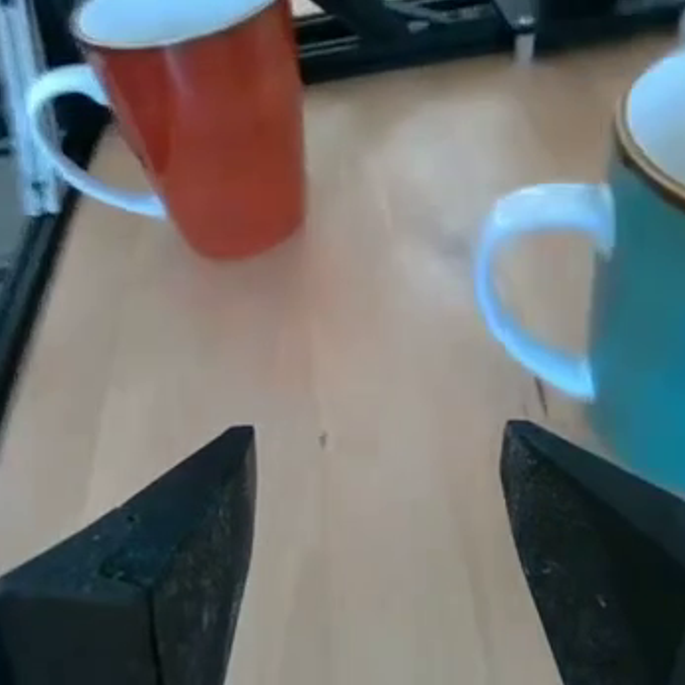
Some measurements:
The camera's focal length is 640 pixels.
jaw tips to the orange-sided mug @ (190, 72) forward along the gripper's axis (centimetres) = 18.7
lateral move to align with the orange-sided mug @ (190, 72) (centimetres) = left: 6.2
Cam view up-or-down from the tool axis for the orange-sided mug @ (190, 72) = up
